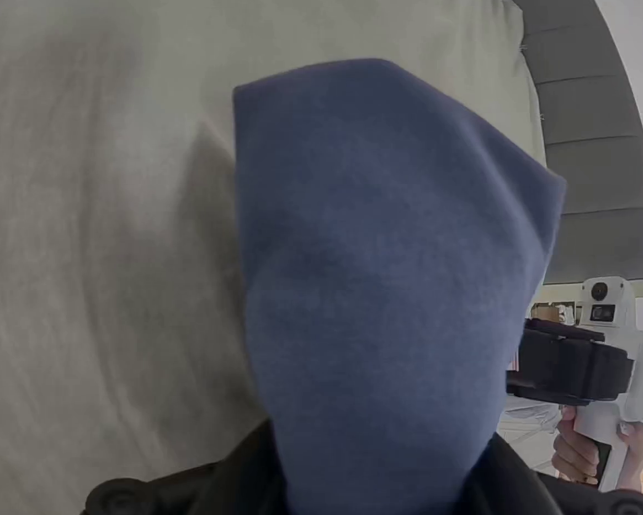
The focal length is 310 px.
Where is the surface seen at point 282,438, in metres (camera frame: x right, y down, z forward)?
(-0.010, 0.040, 0.063)

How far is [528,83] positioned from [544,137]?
0.131 meters

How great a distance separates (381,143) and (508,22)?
0.768 m

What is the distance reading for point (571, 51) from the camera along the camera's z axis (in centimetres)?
46.5

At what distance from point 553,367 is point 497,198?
0.145 m

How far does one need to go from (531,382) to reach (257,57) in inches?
8.13

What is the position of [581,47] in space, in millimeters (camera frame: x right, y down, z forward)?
(585, -513, 447)

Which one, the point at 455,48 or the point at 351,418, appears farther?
the point at 455,48

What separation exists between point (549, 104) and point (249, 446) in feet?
2.653

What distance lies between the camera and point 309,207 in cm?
6.2

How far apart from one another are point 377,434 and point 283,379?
22mm

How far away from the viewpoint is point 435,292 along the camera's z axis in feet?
0.186

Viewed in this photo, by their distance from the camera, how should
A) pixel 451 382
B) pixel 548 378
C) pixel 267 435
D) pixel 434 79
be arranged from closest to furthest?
pixel 451 382
pixel 267 435
pixel 548 378
pixel 434 79

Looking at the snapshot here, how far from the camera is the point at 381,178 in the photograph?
0.060m

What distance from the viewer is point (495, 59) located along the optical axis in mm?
359

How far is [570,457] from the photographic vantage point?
6.48 inches

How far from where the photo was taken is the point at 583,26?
0.428 meters

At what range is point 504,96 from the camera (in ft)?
1.236

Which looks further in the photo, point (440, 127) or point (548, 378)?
point (548, 378)

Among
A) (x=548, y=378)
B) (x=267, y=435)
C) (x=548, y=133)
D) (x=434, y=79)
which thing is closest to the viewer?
(x=267, y=435)

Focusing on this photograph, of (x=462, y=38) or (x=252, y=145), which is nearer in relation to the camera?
(x=252, y=145)

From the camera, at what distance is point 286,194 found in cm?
6.4

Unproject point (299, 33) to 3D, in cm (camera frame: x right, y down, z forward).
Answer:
(-1.3, -8.9, 10.6)
